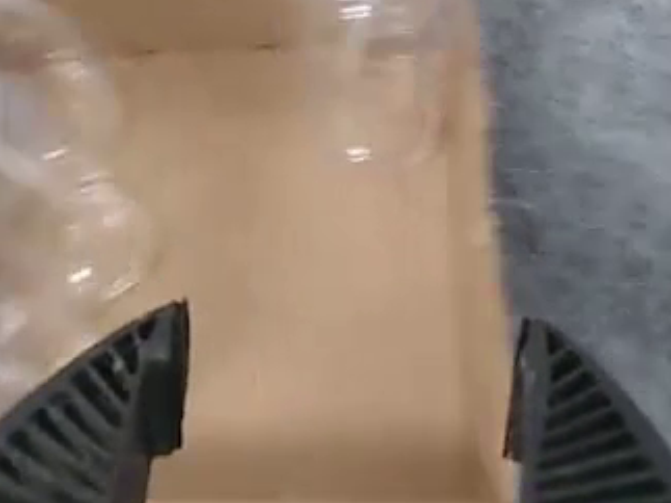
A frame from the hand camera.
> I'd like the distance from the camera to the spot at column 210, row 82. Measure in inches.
About 12.4 in.
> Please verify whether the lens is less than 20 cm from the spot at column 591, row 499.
Yes.
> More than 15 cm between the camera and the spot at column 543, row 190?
Yes.
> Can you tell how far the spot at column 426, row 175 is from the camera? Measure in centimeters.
About 29.8 cm.
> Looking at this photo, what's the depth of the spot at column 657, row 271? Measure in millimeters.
About 286 mm.
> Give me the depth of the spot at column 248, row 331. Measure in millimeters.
About 289 mm.
